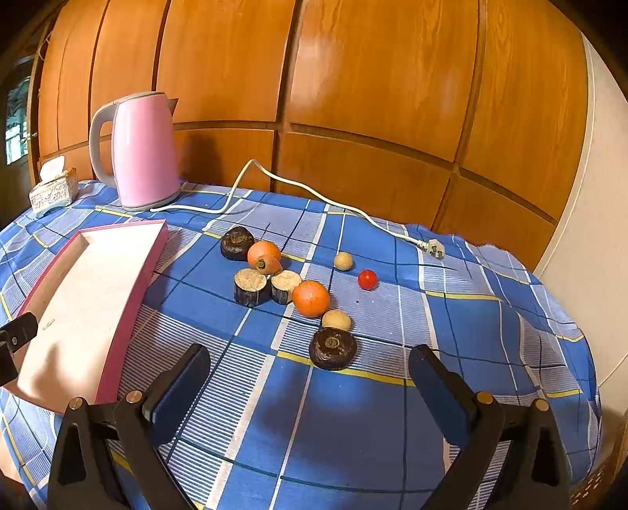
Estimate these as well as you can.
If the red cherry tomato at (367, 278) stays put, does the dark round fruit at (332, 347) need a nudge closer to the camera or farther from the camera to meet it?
farther

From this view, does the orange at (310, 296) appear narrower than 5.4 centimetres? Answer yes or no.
yes

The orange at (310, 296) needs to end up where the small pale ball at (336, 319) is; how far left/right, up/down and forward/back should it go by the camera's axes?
2.5 centimetres to the right / 2.2 centimetres down / 0.5 centimetres back

